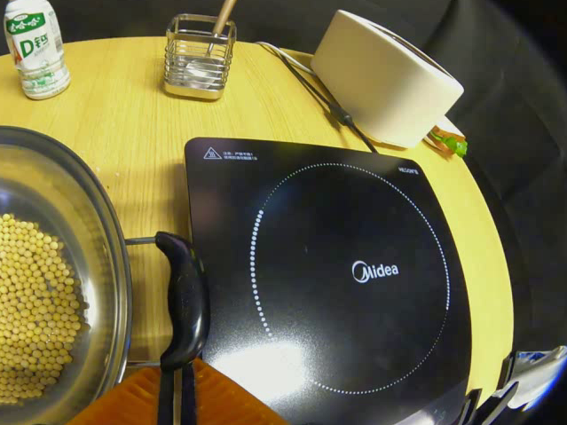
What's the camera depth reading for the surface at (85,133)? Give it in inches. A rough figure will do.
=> ~9 in
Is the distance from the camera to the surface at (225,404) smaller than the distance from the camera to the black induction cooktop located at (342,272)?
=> Yes
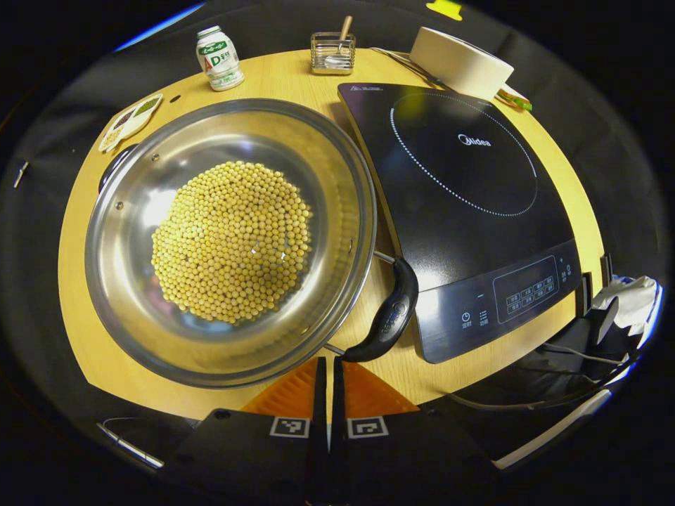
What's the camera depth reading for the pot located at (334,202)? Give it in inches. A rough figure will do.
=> ~7 in
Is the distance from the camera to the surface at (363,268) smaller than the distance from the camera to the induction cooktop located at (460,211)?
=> Yes
